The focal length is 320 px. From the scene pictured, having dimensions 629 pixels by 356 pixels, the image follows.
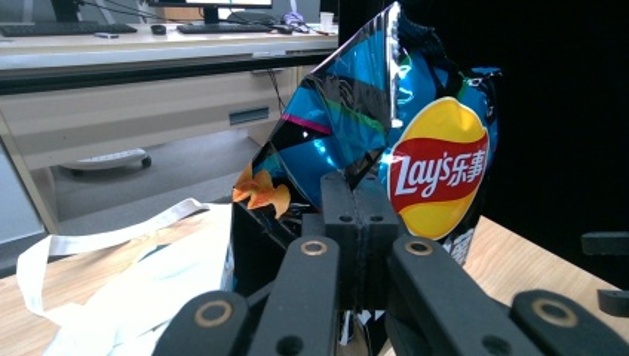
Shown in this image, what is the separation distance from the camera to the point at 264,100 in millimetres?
1617

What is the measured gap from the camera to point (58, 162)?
122.7 cm

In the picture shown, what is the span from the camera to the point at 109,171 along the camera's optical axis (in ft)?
5.99

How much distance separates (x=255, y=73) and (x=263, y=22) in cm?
40.5

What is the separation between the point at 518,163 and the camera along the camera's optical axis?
101.9 centimetres

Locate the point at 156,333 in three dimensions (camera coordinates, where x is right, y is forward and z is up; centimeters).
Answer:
(-16.6, 33.4, -16.2)

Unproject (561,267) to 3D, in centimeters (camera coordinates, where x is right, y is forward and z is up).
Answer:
(36.8, 47.7, -13.4)

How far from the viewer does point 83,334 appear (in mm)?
283

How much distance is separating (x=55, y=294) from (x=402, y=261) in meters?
0.49

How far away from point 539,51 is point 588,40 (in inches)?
4.21

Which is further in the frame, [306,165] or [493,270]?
[493,270]

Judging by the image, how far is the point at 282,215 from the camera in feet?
0.44

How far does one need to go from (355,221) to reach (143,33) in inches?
61.74

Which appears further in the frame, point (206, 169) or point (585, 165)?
point (206, 169)

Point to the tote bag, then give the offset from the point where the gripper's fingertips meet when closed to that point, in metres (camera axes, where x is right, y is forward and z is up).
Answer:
[140,287], offset (-0.197, 0.230, -0.109)

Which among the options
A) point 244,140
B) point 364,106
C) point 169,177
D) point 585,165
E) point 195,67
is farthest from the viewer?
point 244,140

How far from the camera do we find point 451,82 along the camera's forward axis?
4.93 inches

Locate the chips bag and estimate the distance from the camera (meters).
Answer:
[432,141], 0.123 meters

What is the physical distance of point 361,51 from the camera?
0.11 meters
